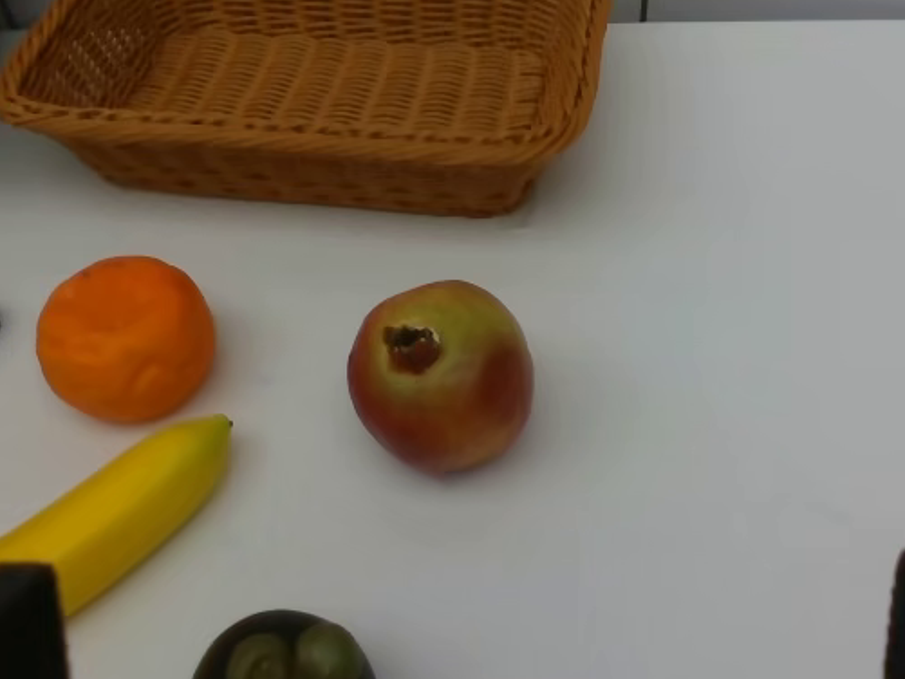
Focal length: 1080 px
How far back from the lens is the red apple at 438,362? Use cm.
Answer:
39.6cm
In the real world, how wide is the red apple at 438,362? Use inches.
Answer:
2.8in
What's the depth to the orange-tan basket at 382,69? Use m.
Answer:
0.647m
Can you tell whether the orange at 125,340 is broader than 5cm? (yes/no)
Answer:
Yes
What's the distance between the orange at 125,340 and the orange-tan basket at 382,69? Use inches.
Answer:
10.6in
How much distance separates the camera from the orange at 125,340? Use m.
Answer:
0.454m
